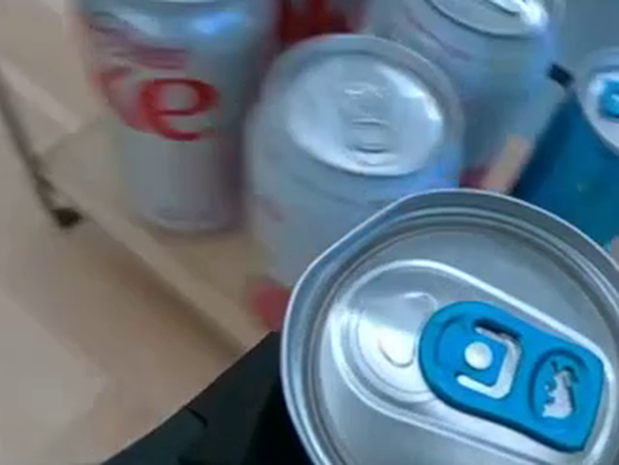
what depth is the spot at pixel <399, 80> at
Close to 0.202 metres.
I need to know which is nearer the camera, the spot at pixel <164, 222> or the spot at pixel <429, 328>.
The spot at pixel <429, 328> is nearer.
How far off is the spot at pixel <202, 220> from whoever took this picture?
Somewhere near 0.282 metres.
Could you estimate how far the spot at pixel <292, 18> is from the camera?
0.243 metres from the camera.
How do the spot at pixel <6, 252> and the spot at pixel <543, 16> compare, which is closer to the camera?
I'd say the spot at pixel <543, 16>.
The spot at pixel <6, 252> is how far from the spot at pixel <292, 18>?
Approximately 0.204 metres.
